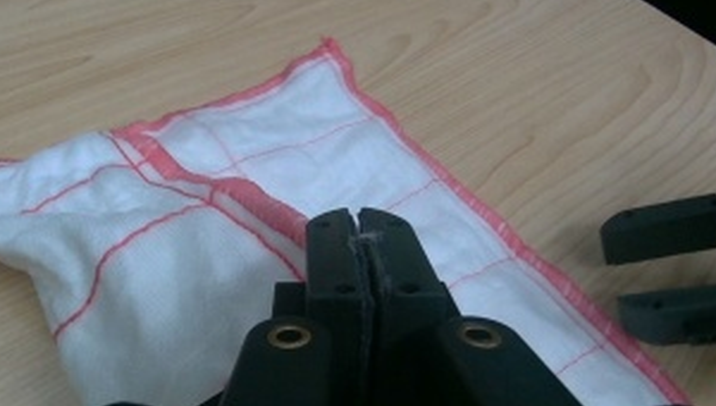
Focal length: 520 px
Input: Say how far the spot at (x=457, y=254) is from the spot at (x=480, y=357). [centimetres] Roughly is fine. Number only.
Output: 15
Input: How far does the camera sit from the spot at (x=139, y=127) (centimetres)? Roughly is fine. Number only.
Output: 21
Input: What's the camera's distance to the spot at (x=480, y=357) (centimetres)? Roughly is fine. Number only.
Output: 7
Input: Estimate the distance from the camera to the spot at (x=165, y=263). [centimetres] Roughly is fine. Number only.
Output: 16
